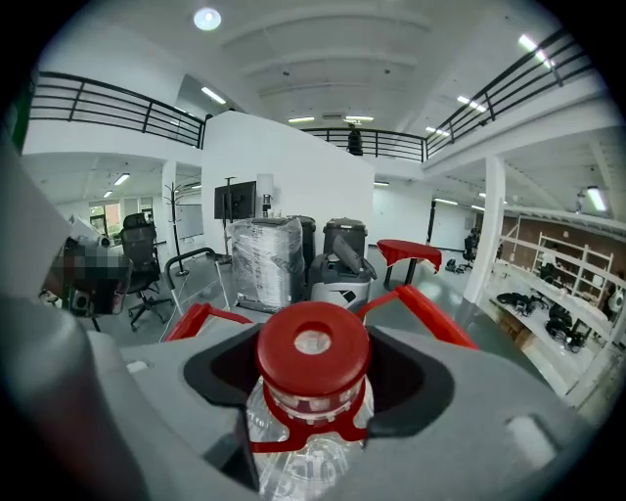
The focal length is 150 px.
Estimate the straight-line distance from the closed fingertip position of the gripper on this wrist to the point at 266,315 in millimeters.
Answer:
1420

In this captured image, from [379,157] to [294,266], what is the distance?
3984mm

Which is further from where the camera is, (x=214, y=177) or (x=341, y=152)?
(x=214, y=177)

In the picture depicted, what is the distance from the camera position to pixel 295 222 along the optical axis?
4.536 ft

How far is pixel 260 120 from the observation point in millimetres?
2365

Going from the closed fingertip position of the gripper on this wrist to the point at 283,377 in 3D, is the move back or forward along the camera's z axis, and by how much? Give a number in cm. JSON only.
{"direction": "back", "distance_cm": 4.5}

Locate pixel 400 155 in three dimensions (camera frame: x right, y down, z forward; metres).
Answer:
(2.566, -2.934, 3.502)

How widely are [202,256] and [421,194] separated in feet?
24.054

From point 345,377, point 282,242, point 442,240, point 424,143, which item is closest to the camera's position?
point 345,377

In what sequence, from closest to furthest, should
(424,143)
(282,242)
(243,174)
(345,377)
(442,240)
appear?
(345,377), (282,242), (243,174), (424,143), (442,240)

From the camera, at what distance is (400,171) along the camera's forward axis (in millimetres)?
3388

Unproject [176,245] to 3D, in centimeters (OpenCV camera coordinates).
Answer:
(-258.8, -18.0, 220.6)

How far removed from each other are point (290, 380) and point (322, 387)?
1.7cm

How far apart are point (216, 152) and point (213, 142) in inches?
13.04

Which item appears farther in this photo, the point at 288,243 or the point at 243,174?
the point at 243,174

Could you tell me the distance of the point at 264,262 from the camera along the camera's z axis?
129.6 centimetres

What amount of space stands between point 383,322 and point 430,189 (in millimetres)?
5493

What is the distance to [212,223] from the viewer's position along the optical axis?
10.618 feet

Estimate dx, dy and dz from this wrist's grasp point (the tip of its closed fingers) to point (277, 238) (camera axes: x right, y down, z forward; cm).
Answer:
(-30.8, -19.5, 115.7)

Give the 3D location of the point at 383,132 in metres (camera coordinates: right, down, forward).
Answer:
(2.026, -3.510, 3.299)

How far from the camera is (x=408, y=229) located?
15.934 ft

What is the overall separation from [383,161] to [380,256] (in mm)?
2672

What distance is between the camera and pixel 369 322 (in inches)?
60.47

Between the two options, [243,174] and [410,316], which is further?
[243,174]

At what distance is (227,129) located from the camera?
2533 mm

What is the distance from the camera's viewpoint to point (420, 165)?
10.621ft

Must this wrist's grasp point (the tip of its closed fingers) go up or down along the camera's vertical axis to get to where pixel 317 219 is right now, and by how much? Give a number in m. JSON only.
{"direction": "up", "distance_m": 0.705}
